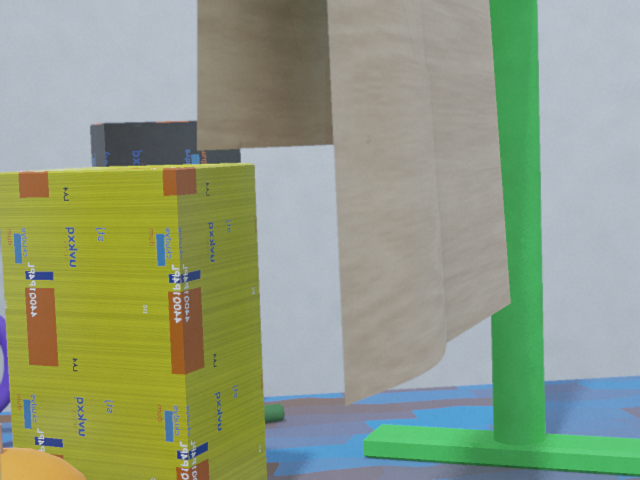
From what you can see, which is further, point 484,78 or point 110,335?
point 110,335

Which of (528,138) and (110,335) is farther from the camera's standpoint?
(528,138)

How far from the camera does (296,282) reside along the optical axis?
9.993 feet

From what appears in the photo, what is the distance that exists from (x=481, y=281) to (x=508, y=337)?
174 millimetres

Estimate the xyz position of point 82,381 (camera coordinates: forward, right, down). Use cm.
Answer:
(46.9, -9.8, 5.8)

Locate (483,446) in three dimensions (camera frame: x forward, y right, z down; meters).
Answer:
(0.577, 0.083, 0.105)

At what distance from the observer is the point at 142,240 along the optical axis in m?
0.450

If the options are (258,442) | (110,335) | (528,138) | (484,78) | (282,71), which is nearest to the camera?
(282,71)

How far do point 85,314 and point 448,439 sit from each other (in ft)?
0.710

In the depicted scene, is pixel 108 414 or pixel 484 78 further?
pixel 108 414

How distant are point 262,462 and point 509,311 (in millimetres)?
149

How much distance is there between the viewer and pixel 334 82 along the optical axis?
275mm

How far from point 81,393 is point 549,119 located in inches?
99.08

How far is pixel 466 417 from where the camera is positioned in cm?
68.2

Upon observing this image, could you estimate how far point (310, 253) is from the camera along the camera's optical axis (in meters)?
3.030

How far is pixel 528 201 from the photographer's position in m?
0.562

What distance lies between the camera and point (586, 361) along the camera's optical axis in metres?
2.900

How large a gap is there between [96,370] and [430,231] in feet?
0.624

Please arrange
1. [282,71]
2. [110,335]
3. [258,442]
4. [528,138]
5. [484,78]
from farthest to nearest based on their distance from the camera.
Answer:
[528,138] → [258,442] → [110,335] → [484,78] → [282,71]

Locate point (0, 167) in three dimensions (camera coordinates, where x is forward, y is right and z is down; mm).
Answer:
(3201, -900, -204)

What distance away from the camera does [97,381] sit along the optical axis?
46.5 cm

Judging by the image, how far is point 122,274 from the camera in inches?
17.93

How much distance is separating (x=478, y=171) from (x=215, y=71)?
0.139 meters
